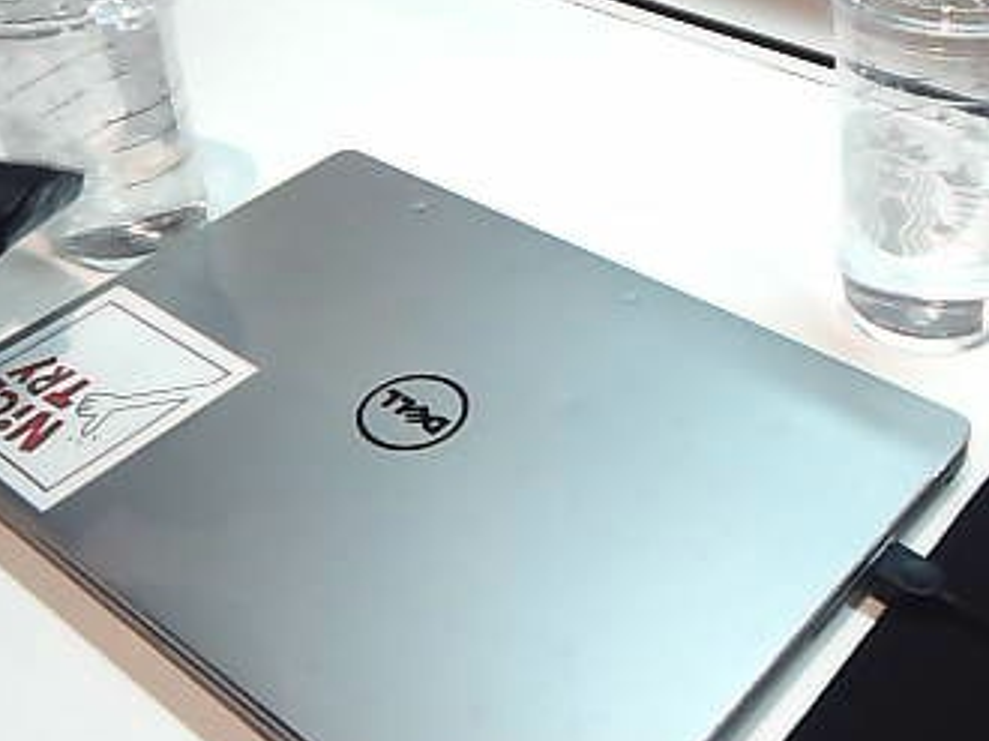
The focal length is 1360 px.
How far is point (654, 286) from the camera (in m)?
0.539
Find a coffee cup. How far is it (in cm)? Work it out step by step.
Pixel: (79, 88)
Edges: (5, 140), (177, 54)
Size in the image = sqrt((177 - 5)^2 + (140 - 54)^2) = 192 px
True size ≈ 7.8 cm
Distance from the camera = focal length * true size / size in the image = 1360 * 7.8 / 192 = 55.2 cm
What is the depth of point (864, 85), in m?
0.473
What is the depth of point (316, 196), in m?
0.607
